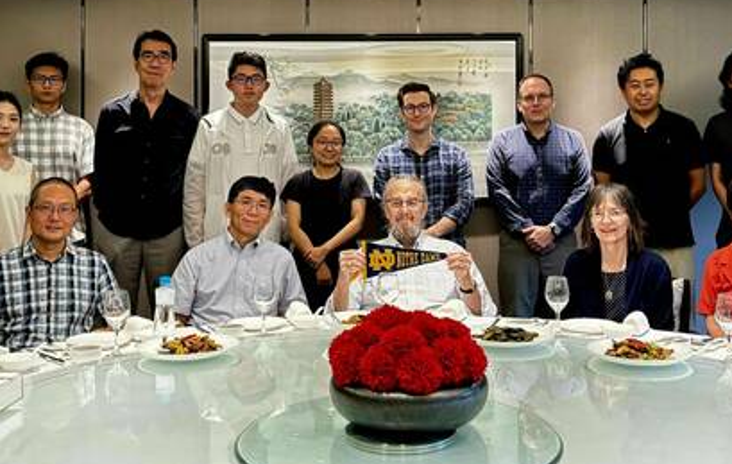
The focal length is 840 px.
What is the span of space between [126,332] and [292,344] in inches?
21.2

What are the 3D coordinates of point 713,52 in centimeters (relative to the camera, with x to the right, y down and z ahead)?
(222, -114, 524)

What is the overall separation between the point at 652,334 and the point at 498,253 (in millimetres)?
2601

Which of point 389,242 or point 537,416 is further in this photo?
point 389,242

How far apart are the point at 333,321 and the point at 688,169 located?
2.71 m

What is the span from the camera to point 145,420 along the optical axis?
1.86 m

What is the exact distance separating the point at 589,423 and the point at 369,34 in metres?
3.91

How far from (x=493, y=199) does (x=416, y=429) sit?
11.0 ft

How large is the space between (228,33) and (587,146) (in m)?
2.42

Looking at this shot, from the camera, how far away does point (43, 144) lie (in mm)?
4774

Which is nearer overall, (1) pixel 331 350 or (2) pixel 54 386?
(1) pixel 331 350

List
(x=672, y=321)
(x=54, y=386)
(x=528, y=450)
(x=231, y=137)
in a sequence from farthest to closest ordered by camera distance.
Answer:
(x=231, y=137) > (x=672, y=321) > (x=54, y=386) > (x=528, y=450)

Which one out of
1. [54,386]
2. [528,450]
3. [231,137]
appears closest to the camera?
[528,450]

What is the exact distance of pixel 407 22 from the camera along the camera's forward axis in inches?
209

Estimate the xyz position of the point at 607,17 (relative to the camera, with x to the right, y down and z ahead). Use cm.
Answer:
(155, -137, 526)

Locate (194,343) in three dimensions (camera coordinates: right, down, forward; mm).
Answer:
(-486, 313, 2399)

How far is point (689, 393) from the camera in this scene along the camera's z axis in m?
2.02

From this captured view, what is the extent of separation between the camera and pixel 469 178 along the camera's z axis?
473cm

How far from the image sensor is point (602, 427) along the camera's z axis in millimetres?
1770

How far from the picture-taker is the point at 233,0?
532 centimetres

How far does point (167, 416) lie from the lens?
1.88m

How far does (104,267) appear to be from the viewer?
10.4 ft
